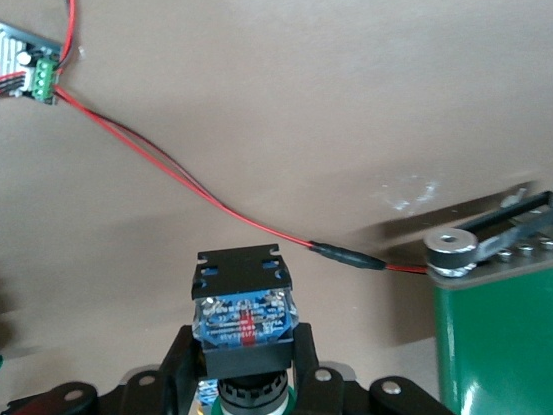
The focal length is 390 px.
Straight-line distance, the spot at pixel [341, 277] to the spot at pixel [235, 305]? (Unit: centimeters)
18.2
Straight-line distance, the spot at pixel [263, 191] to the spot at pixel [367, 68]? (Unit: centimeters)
10.5
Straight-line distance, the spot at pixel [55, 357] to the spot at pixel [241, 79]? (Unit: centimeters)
24.7
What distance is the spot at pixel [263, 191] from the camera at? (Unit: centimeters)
26.6
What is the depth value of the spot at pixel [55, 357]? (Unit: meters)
0.291
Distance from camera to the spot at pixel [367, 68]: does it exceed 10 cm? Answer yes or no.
Yes
